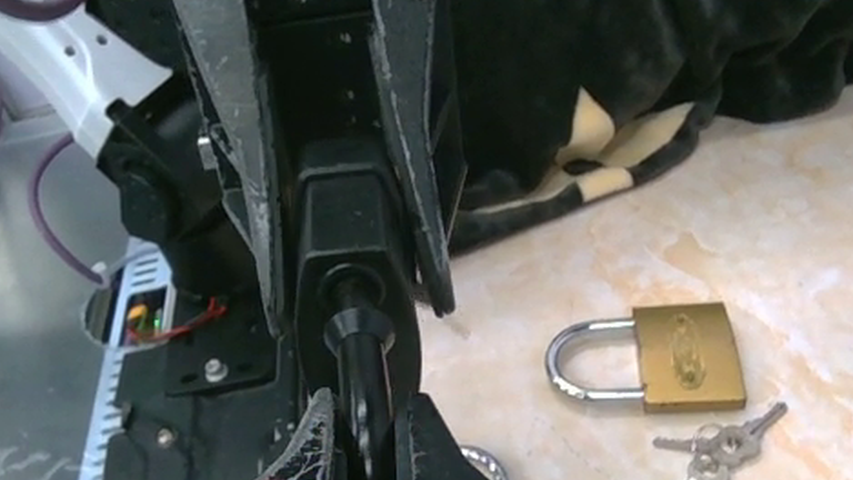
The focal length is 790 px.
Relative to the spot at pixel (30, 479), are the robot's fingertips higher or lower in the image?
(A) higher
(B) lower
(A)
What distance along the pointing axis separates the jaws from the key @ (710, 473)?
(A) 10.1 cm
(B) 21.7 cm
(A)
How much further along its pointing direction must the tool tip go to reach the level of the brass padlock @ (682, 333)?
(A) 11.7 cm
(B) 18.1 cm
(B)
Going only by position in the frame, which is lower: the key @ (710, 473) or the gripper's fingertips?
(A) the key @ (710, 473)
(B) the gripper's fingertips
(A)
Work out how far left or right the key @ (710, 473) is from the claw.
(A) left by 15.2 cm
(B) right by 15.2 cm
(B)
